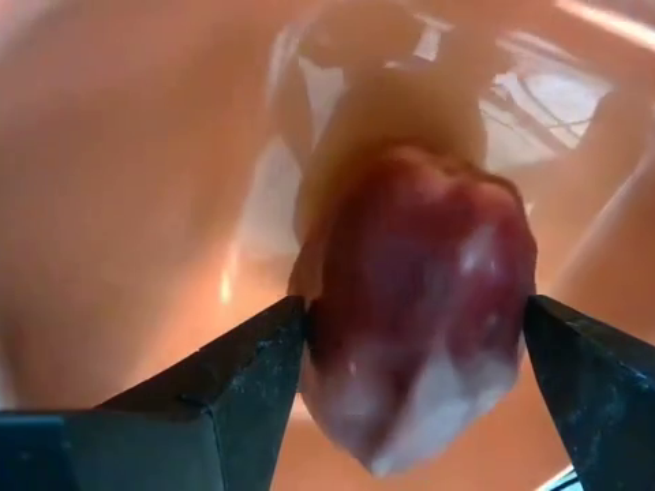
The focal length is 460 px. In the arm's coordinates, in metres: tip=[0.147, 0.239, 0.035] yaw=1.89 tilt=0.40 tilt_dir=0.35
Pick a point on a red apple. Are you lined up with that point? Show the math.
Red apple: pixel (420, 321)
Where the gripper would land: (429, 323)
Gap right in the image ≈ -0.003 m
Gap up in the image ≈ 0.009 m
Image right, in the arm's axes = (cos(yaw), sin(yaw)) = (cos(1.89), sin(1.89)) = (-0.314, 0.949)
Image up, in the arm's axes = (-sin(yaw), cos(yaw)) = (-0.949, -0.314)
Move = gap right × image right + gap up × image up = -0.003 × (-0.314, 0.949) + 0.009 × (-0.949, -0.314) = (-0.008, -0.006) m
Target = tip + move = (0.147, 0.239) + (-0.008, -0.006) = (0.139, 0.233) m
Distance to move = √((-0.008)² + (-0.006)²) = 0.010 m
Lined up (within 0.02 m)? 0.010 < 0.02, so yes
